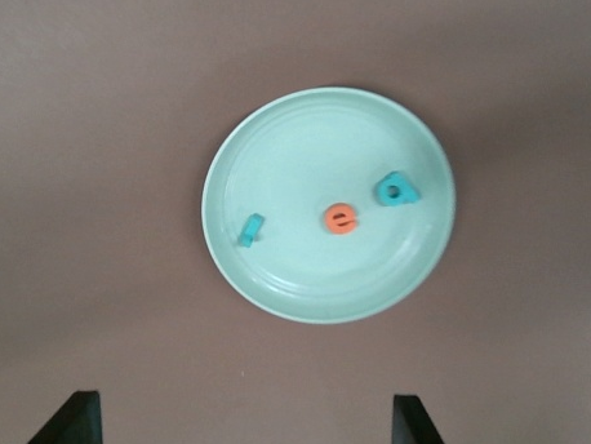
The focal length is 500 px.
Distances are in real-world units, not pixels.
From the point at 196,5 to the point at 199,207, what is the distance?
0.510 feet

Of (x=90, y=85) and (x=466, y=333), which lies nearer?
(x=90, y=85)

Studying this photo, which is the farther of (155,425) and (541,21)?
(155,425)

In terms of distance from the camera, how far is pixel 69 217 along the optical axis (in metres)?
0.417

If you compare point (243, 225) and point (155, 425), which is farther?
point (155, 425)

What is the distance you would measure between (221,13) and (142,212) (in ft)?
0.562

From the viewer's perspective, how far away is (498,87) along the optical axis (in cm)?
38.4

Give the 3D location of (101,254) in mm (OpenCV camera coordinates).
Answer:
(-170, 29, 431)

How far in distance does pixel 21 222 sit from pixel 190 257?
146mm

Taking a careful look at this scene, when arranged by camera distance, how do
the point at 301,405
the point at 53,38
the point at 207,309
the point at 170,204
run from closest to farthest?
the point at 53,38
the point at 170,204
the point at 207,309
the point at 301,405

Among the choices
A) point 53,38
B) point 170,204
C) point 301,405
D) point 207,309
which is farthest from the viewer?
point 301,405

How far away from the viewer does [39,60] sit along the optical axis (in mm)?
368

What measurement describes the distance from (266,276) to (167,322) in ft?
0.353

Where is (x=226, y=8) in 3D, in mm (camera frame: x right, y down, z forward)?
(-50, -154, 358)

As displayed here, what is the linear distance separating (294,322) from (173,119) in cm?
21.1

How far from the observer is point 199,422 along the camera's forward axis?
20.02 inches

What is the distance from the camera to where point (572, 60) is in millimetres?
377

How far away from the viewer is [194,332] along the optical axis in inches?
18.31

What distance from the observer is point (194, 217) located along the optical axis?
1.378 feet

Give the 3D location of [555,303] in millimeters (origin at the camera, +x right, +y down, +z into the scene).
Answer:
(238, 75, 459)

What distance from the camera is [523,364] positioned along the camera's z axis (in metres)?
0.486

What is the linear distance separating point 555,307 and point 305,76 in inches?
12.22

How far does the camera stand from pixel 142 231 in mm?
424
